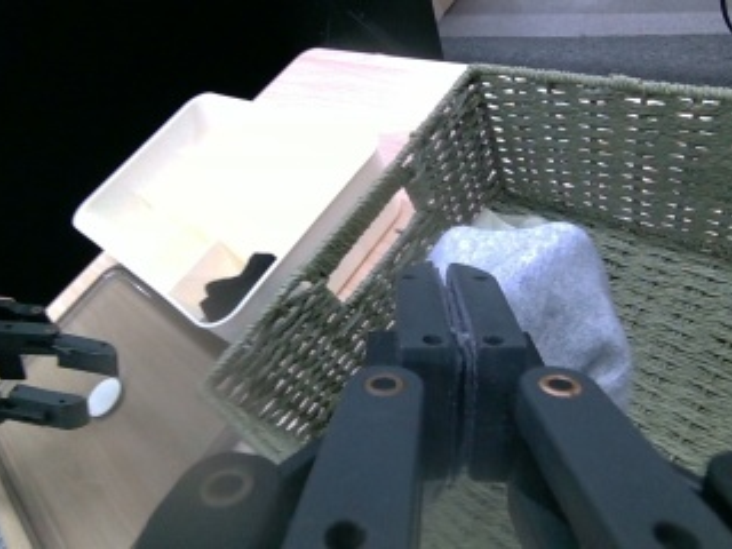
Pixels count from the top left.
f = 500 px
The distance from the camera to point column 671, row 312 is 28.7 cm.
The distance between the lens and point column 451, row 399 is 8.1 cm.
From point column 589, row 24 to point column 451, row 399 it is 176.1 cm.
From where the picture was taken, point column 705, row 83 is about 119.2 cm away.
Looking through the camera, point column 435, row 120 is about 30.8 cm away.
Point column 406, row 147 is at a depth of 29.8 cm.
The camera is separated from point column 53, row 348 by 32.9 cm.
